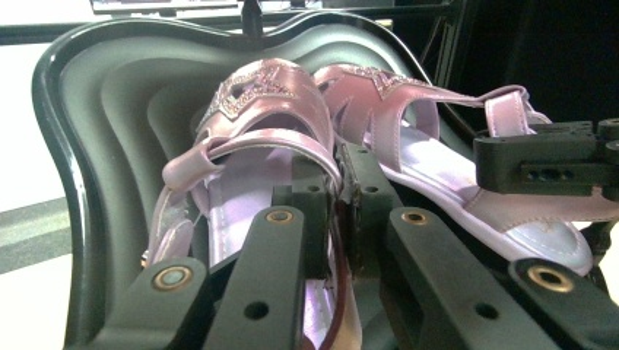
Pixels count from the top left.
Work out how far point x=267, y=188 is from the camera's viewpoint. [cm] 12.8 centimeters
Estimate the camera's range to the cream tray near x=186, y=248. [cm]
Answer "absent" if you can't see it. absent
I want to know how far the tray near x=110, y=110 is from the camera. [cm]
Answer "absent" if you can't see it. 18.4 centimeters
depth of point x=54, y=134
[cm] 16.6 centimeters
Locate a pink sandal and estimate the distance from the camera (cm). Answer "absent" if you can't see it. x=256, y=94, 12.9 centimeters
